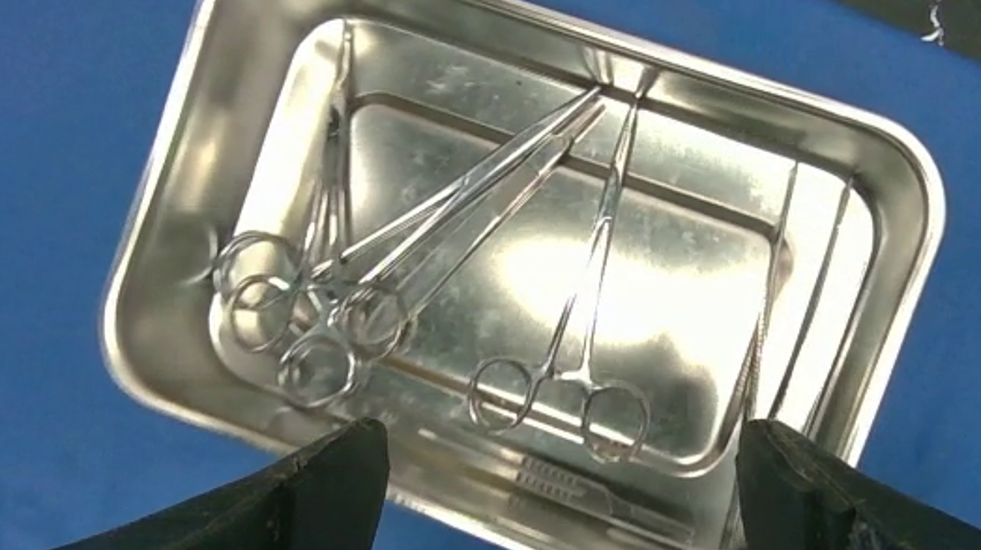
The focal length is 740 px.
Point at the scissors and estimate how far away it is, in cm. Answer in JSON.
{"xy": [543, 371], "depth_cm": 26.5}
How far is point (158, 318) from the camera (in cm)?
25.2
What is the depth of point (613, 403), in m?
0.26
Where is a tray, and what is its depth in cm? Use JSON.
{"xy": [779, 202], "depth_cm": 25.8}
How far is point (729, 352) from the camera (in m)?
0.26
